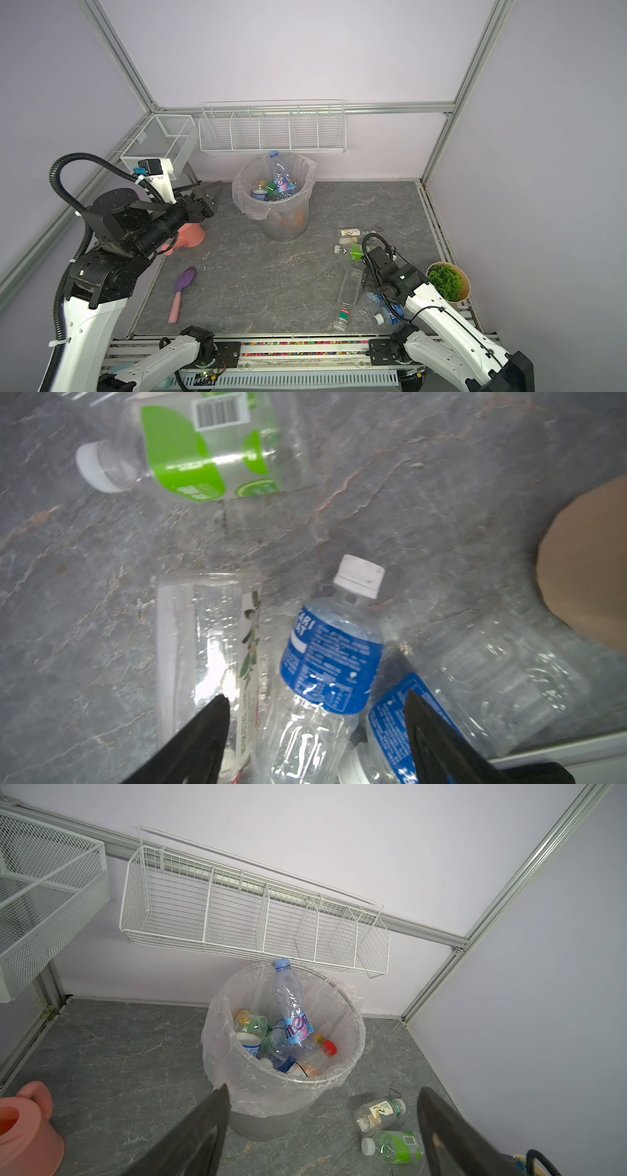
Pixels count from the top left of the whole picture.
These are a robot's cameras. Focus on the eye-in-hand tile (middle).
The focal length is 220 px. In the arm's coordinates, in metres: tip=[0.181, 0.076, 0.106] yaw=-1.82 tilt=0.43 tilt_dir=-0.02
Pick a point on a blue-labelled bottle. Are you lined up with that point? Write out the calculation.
Blue-labelled bottle: pixel (330, 660)
Going straight down, the gripper lands at: (321, 667)
Error right in the picture ~ 0.006 m
Error up in the picture ~ 0.005 m
Picture right, in the arm's axes = (cos(yaw), sin(yaw)) = (cos(-1.82), sin(-1.82)) = (-0.247, -0.969)
Picture up, in the arm's axes = (-sin(yaw), cos(yaw)) = (0.969, -0.247)
Move = error right * picture right + error up * picture up = 0.006 * (-0.247, -0.969) + 0.005 * (0.969, -0.247) = (0.003, -0.007) m
Goal = tip + move = (0.181, 0.076) + (0.003, -0.007) = (0.184, 0.069) m
Distance to move = sqrt(0.003**2 + (-0.007)**2) = 0.008 m
Lined up (within 0.02 m)? 0.008 < 0.02, so yes
